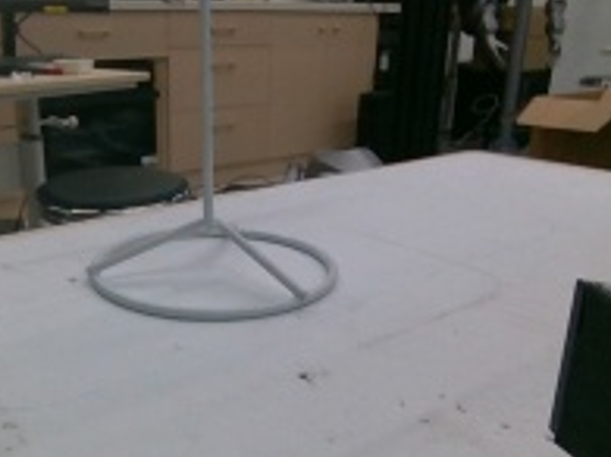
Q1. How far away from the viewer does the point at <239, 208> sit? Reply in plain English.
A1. As far as I can tell, the point at <239, 208> is 516 millimetres from the camera.

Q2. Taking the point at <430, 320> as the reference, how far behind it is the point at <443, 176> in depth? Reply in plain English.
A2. The depth of the point at <443, 176> exceeds that of the point at <430, 320> by 303 millimetres.

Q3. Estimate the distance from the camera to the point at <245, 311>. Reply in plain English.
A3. As far as I can tell, the point at <245, 311> is 330 millimetres from the camera.

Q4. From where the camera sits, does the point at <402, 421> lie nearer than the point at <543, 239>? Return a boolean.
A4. true

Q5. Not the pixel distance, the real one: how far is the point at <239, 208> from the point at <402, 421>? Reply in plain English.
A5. In the real scene, the point at <239, 208> and the point at <402, 421> are separated by 293 millimetres, point to point.

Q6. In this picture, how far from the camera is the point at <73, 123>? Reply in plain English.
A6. From the viewpoint of this photo, the point at <73, 123> is 2487 millimetres away.

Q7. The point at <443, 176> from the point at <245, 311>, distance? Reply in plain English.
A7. Taking depth into account, the point at <443, 176> and the point at <245, 311> are 354 millimetres apart.

